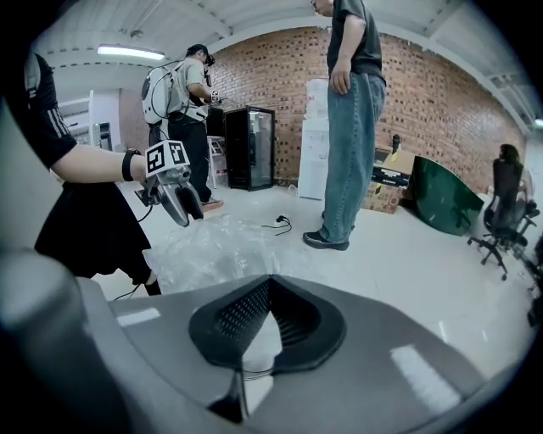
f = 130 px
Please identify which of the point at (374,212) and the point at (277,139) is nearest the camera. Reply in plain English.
Between the point at (374,212) and the point at (277,139), the lens is nearest to the point at (374,212).

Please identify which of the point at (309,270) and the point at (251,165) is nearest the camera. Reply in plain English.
Between the point at (309,270) and the point at (251,165), the lens is nearest to the point at (309,270).

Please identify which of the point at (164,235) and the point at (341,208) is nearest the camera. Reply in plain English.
Between the point at (164,235) and the point at (341,208), the lens is nearest to the point at (341,208).

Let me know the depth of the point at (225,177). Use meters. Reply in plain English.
In camera coordinates, the point at (225,177) has a depth of 1.929 metres.

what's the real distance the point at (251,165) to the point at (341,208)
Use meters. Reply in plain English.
Measured point to point, the point at (251,165) and the point at (341,208) are 1.287 metres apart.

